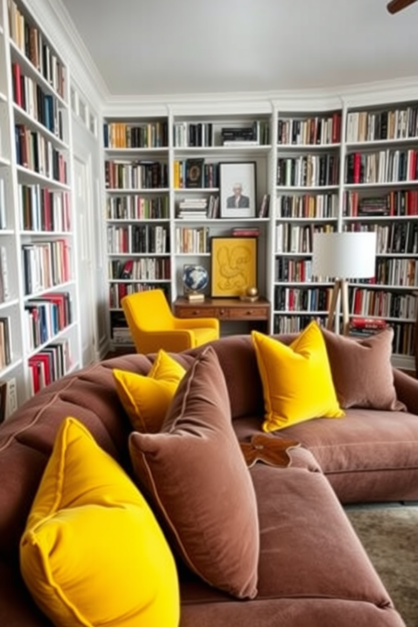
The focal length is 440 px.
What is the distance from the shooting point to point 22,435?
3.33 feet

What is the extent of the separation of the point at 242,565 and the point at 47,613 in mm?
431

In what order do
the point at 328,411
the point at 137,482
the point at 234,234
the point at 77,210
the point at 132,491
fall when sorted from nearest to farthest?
the point at 132,491 → the point at 137,482 → the point at 328,411 → the point at 77,210 → the point at 234,234

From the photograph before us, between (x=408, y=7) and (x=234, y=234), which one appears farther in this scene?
(x=234, y=234)

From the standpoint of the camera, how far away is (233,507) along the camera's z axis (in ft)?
3.16

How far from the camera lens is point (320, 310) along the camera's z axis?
14.6 ft

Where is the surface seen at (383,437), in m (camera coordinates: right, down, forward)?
(0.74, 0.53, 1.85)

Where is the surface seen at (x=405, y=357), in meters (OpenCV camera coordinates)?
(1.92, 0.43, 4.25)

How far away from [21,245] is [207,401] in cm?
182

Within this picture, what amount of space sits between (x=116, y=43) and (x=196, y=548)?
3.34 meters

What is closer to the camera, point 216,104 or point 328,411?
point 328,411

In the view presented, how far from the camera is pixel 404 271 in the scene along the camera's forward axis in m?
4.20

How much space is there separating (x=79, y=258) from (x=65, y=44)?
158 cm

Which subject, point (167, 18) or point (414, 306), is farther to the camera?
point (414, 306)

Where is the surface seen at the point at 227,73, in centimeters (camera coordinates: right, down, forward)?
(15, -201, 364)

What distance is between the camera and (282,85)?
3.96 meters

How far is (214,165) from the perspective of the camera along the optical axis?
4.44 m

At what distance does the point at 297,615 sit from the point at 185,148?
13.4 feet

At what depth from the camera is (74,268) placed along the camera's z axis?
133 inches

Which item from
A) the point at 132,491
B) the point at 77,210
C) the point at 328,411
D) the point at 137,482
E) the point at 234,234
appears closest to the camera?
the point at 132,491

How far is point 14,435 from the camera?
1014mm

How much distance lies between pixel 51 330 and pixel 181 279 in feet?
6.59

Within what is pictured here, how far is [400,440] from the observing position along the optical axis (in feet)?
6.06
